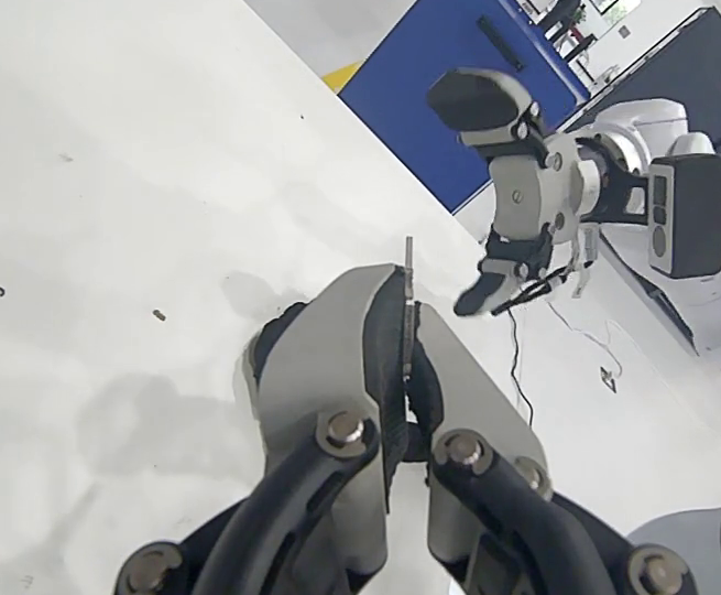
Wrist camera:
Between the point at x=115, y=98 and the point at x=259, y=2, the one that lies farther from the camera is the point at x=259, y=2.
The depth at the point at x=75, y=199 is 0.377 m.
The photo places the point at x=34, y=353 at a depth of 0.297 m.
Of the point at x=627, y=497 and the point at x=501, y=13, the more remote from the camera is the point at x=627, y=497.
